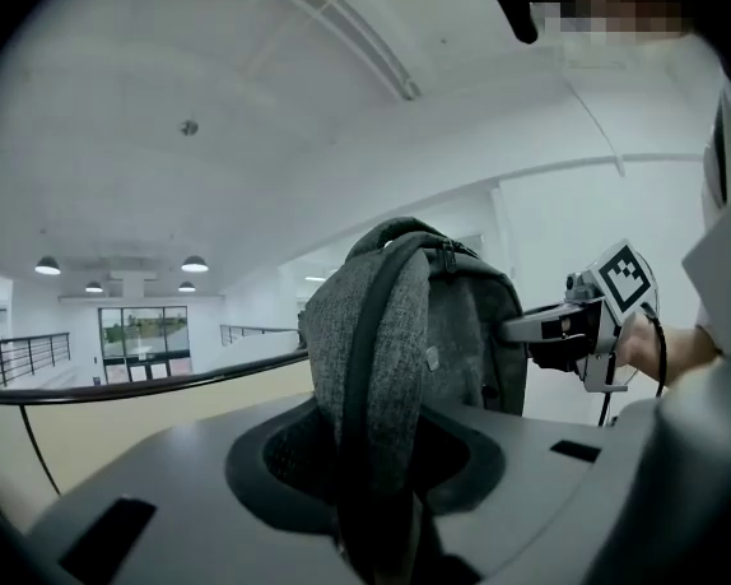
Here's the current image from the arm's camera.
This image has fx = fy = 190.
Q1. camera-to-spot at (320, 209) minus camera-to-spot at (532, 287), in feet? Roughly is fine. Spell it out.
A1. Four feet

Q2. What is the depth value of the spot at (250, 152), in feet? Roughly is fine. Spell it out.
A2. Seven feet

Q3. distance from camera to the spot at (347, 152), in feet? Roughly is fine. Spell it out.
A3. Seven feet

Q4. Say which is more distant from the camera: the spot at (524, 268) or the spot at (227, 386).
A4. The spot at (524, 268)

